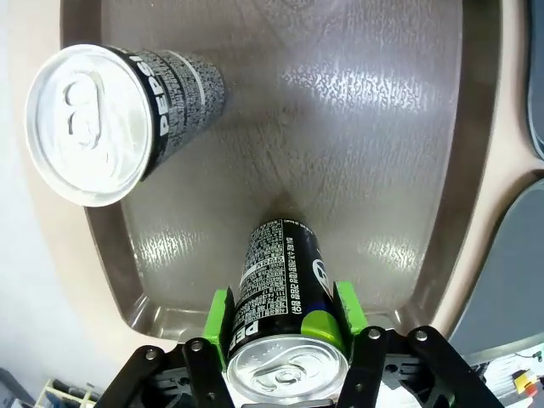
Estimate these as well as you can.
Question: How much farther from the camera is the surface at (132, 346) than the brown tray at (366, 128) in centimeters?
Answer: 12.0 cm

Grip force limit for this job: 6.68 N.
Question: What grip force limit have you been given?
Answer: The grip force limit is 6.68 N.

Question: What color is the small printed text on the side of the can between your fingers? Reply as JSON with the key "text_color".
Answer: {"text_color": "white"}

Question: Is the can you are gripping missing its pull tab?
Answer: No, the can you are gripping still has its pull tab on the lid.

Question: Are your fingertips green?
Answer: Yes, they are green.

